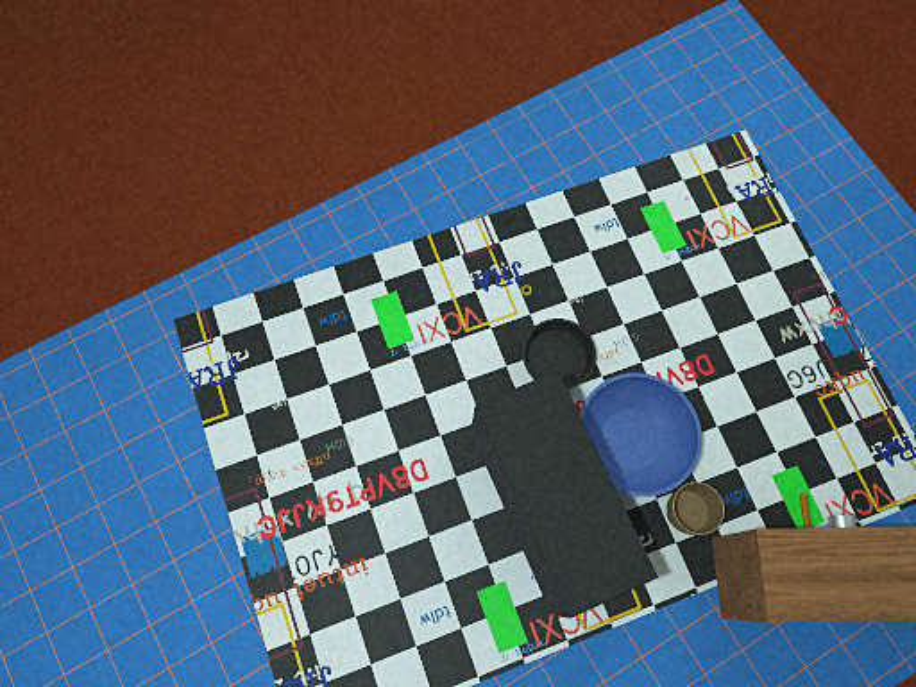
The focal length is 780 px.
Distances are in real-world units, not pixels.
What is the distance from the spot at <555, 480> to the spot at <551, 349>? Approx. 18.1 cm.
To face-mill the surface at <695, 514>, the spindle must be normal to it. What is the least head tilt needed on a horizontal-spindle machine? Approx. 90 deg.
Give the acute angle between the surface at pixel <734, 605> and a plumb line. Approx. 0 deg.
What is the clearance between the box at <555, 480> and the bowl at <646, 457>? Approx. 0.6 cm.
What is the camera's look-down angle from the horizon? Approx. 72 deg.
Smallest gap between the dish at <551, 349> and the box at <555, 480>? Approx. 1.0 cm.
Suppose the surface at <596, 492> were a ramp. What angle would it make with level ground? Approx. 0 deg.
